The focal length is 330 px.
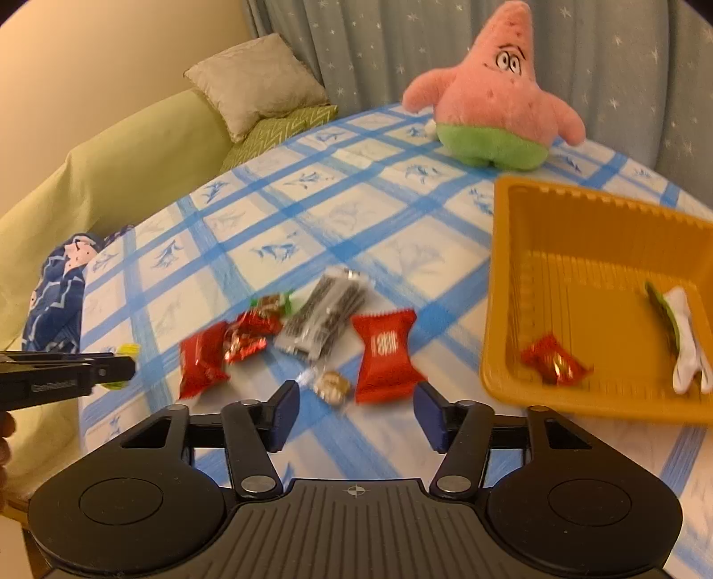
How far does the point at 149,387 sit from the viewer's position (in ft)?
0.83

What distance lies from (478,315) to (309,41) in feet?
4.24

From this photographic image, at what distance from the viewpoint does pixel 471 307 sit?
259 millimetres

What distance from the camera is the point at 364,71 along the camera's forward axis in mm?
918

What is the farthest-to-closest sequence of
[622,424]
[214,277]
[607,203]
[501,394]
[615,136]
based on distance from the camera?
[615,136], [214,277], [607,203], [622,424], [501,394]

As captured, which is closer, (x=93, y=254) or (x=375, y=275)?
(x=375, y=275)

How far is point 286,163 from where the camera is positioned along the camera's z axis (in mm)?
501

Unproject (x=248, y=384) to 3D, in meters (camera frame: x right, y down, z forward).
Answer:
(-0.082, 0.058, 0.242)

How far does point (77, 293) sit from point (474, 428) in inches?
39.65

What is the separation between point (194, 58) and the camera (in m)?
1.04

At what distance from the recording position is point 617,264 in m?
0.25

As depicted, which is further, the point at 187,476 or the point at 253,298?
the point at 253,298

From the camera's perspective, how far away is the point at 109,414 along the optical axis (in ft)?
0.77

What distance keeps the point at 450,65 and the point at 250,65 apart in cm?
77.8

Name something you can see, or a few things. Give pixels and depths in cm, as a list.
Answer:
- grey star-patterned curtain (383, 48): 75.6 cm

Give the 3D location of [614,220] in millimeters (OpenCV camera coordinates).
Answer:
(235, -80, 228)

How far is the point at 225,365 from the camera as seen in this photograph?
24.6cm

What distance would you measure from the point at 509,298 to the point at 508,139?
26.7 cm
